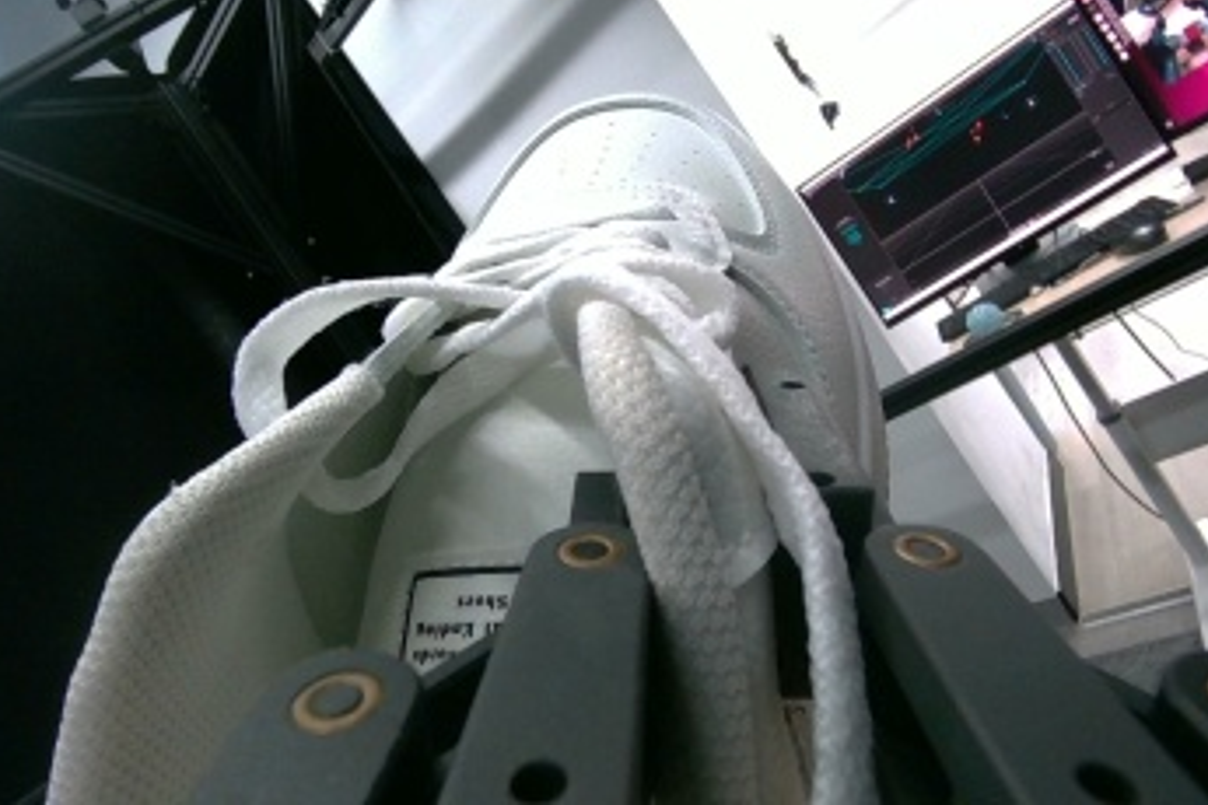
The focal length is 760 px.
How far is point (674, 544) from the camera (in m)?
0.08
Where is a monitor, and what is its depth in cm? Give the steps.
Location: (1031, 134)
Edge pixels: (936, 94), (1030, 242)
Size in the image = sqrt((1030 - 936)^2 + (242 - 94)^2) = 175 px
Actual size ≈ 34.7 cm
Distance = focal length * actual size / size in the image = 760 * 34.7 / 175 = 150.7 cm
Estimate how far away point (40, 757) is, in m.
1.02
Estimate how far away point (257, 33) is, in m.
1.48
